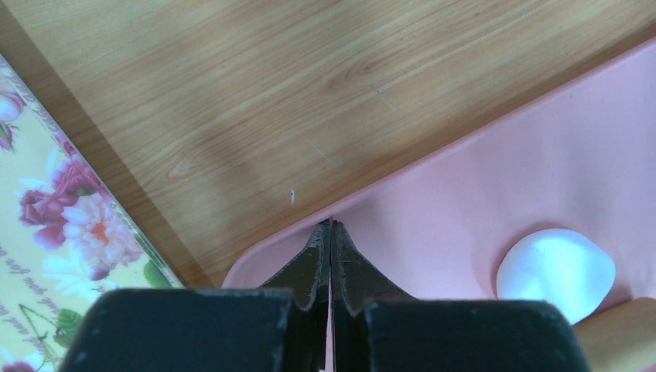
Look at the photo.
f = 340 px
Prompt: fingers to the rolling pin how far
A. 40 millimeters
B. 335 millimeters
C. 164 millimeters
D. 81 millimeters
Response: C

